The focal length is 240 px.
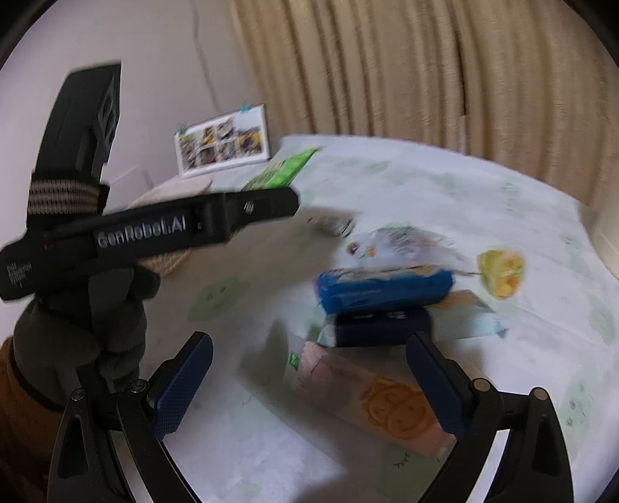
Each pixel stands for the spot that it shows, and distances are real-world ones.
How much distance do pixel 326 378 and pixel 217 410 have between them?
0.284 feet

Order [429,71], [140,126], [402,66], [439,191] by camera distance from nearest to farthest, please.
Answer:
[439,191], [429,71], [402,66], [140,126]

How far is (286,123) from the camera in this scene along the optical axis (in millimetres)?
1131

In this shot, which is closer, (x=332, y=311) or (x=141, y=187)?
(x=332, y=311)

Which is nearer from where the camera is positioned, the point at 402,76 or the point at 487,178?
the point at 487,178

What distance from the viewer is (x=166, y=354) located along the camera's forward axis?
0.182 m

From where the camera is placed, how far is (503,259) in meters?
0.166

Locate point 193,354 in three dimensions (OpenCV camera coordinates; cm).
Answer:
(-4.7, 4.1, 8.4)

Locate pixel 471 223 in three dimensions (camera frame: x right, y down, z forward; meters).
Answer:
(0.200, -0.038, 0.253)

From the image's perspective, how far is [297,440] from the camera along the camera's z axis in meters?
0.120

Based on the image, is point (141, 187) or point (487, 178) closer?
point (487, 178)

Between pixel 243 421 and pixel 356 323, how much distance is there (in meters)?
0.106

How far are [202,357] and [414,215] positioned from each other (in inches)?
10.83

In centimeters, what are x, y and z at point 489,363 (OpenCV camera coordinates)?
(13.4, 8.0, 12.9)

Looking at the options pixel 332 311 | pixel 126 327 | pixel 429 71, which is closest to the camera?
pixel 126 327

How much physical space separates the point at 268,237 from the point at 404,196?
19.6 centimetres

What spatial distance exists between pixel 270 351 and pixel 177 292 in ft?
0.468

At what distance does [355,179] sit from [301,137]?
0.897ft

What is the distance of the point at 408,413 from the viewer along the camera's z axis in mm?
101

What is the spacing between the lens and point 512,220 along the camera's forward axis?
0.242 m

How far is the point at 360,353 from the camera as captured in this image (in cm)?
16.1

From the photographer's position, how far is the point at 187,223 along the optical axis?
0.073 meters

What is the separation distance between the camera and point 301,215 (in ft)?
1.056
